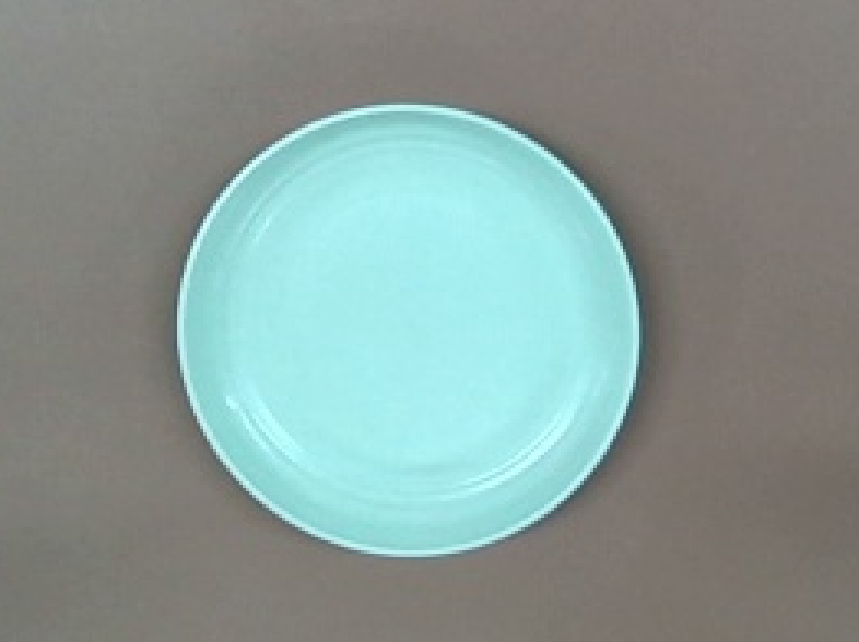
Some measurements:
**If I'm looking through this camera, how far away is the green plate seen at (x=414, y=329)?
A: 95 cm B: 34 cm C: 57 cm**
C: 57 cm

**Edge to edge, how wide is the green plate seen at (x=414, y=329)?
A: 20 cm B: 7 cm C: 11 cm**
A: 20 cm

